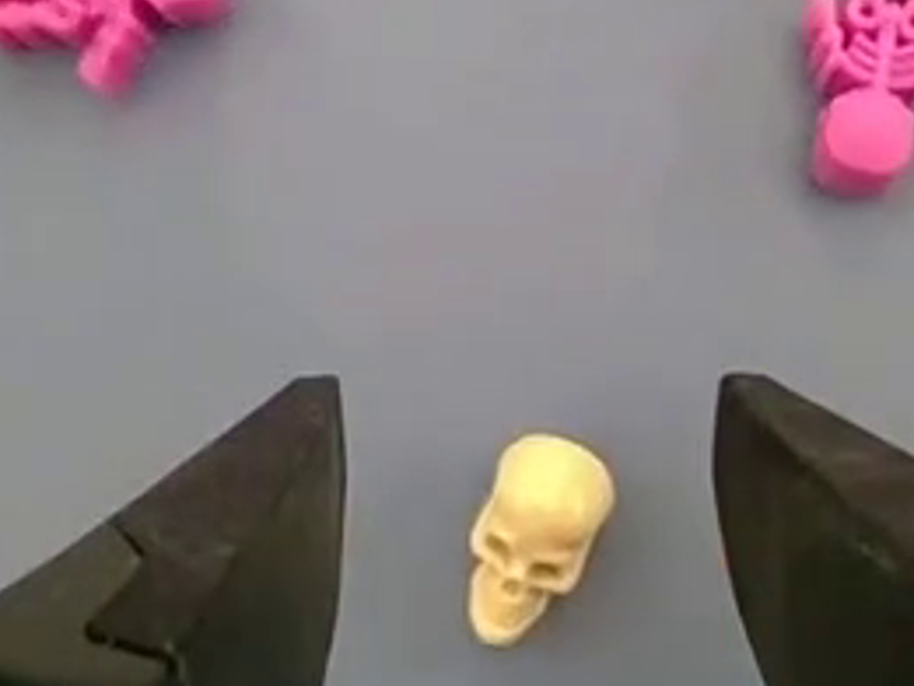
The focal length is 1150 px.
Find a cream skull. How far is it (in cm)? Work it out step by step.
Position in the image: (551, 502)
Endpoints: (494, 642), (571, 443)
Span in pixels = √((571 − 494)² + (642 − 443)²) = 213 px
True span ≈ 2.6 cm
Distance = focal length × true span / span in pixels = 1150 × 2.6 / 213 = 14.0 cm
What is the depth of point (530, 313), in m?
0.151
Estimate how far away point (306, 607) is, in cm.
8.3
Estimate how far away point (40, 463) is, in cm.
15.2
